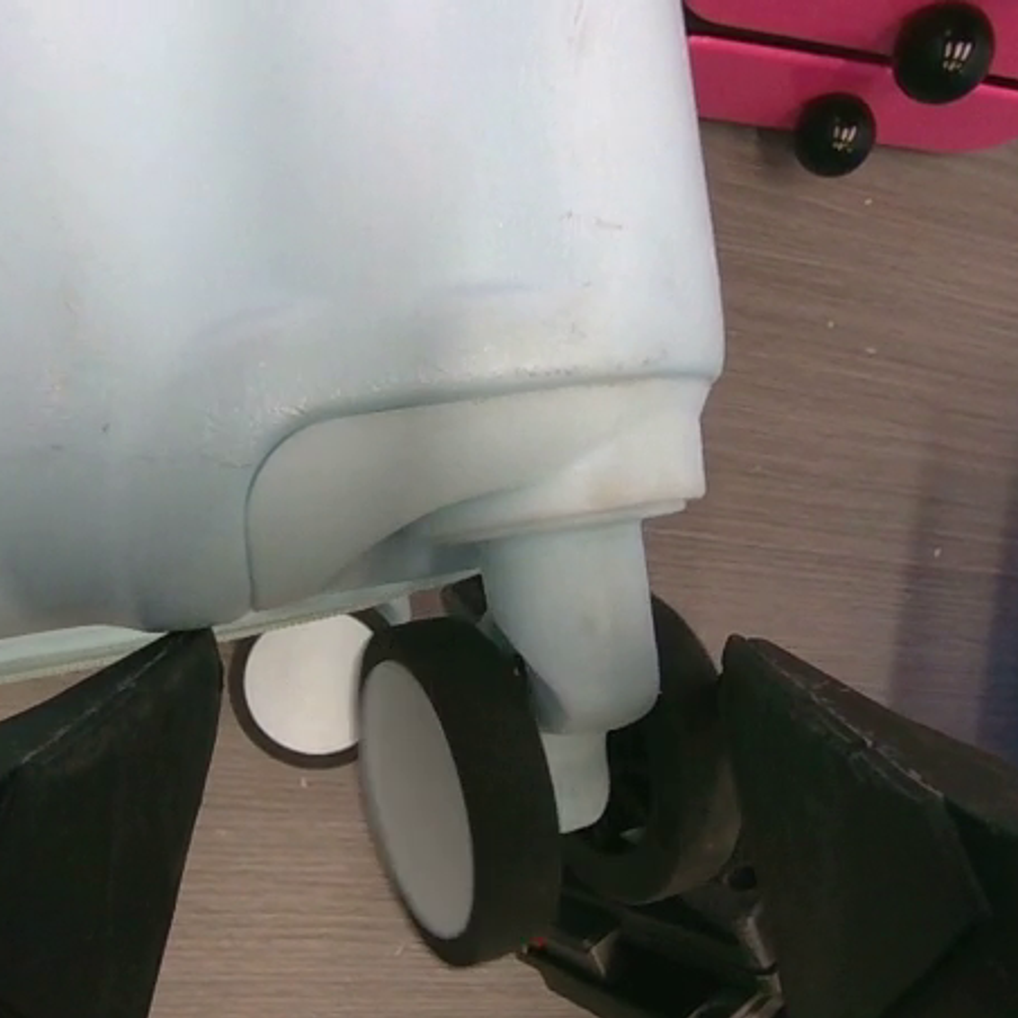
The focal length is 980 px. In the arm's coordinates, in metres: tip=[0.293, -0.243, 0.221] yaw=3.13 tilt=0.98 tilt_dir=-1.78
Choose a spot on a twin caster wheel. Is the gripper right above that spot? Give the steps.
Twin caster wheel: at (374, 692)
Where the gripper would land: (463, 662)
Offset right in the image ≈ -0.011 m
Offset up in the image ≈ -0.006 m
Image right, in the arm's axes = (cos(yaw), sin(yaw)) = (cos(3.13), sin(3.13)) = (-1.000, 0.012)
Image up, in the arm's axes = (-sin(yaw), cos(yaw)) = (-0.012, -1.000)
Move = offset right × image right + offset up × image up = -0.011 × (-1.000, 0.012) + (-0.006) × (-0.012, -1.000) = (0.011, 0.006) m
New position = tip + move = (0.293, -0.243) + (0.011, 0.006) = (0.304, -0.237) m
Length of the move = √(0.011² + 0.006²) = 0.013 m
Lined up (within 0.02 m)? 0.013 < 0.02, so yes
